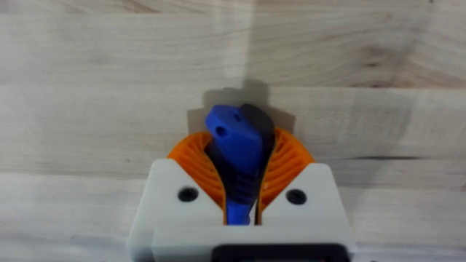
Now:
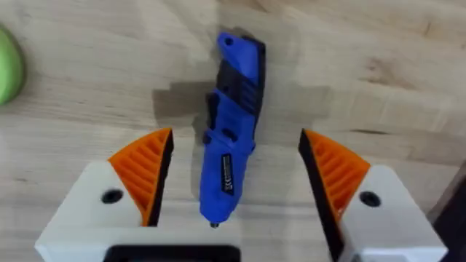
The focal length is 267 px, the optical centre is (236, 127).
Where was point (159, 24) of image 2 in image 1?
[43, 60]
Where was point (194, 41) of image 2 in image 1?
[94, 74]
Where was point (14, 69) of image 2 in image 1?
out of view
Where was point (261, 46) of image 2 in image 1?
moved
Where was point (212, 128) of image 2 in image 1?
moved
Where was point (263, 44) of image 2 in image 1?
moved
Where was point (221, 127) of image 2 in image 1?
moved
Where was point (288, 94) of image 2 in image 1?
hidden
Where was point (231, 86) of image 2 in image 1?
moved
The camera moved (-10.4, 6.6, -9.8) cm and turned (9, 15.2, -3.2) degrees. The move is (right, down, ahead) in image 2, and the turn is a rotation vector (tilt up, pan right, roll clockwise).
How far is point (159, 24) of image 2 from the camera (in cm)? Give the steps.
In image 1: (43, 60)
Lens distortion: small
With the camera's turn undone = (43, 60) rotated by (-9, -15.2, 3.2) degrees = (-79, 76)
Parallax in x = -79 − 159 = -238 px
Pixels from centre = -79 − 236 = -315 px
Depth = (focal length × move right − pixels from centre × move ahead) / parallax = (267 × (-10.4) − (-315) × (-9.8)) / (-238) = (-2776.8 − 3087) / (-238) = -5863.8 / (-238) = 24.6 cm
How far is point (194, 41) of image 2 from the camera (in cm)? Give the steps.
In image 1: (94, 74)
Lens distortion: small
With the camera's turn undone = (94, 74) rotated by (-9, -15.2, 3.2) degrees = (-7, 99)
Parallax in x = -7 − 194 = -201 px
Pixels from centre = -7 − 236 = -243 px
Depth = (focal length × move right − pixels from centre × move ahead) / parallax = (267 × (-10.4) − (-243) × (-9.8)) / (-201) = (-2776.8 − 2381.4) / (-201) = -5158.2 / (-201) = 25.7 cm
